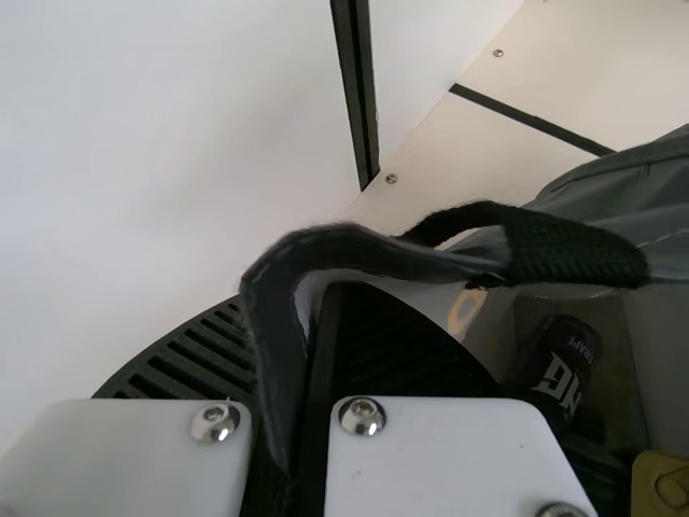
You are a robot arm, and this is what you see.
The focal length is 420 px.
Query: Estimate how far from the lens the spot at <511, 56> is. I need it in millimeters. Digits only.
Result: 566
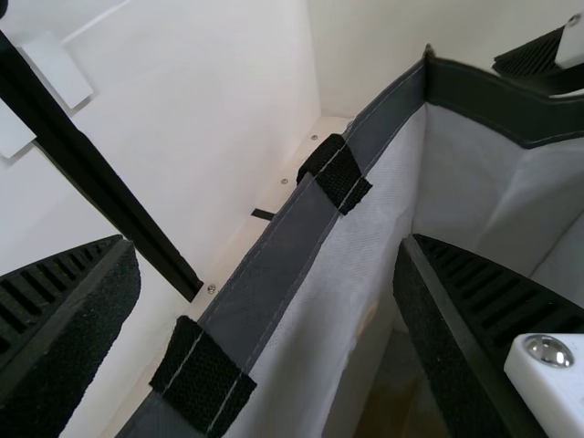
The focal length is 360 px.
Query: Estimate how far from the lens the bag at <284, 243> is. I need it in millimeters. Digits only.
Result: 159
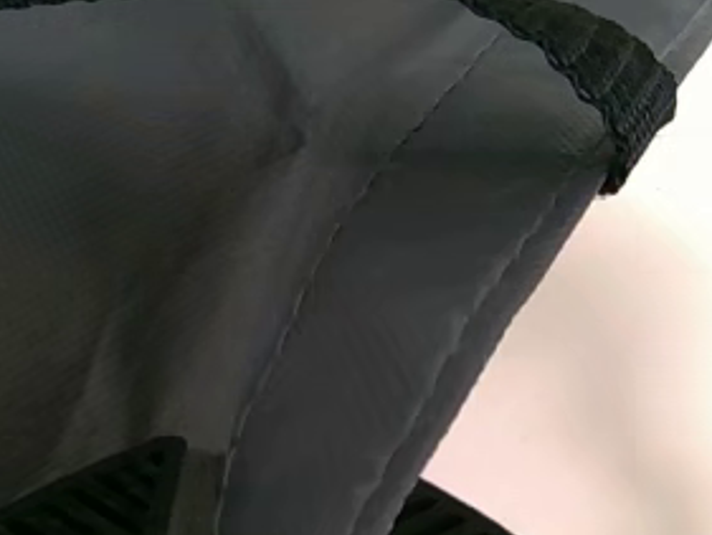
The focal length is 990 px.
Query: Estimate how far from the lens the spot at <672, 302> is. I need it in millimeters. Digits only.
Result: 424
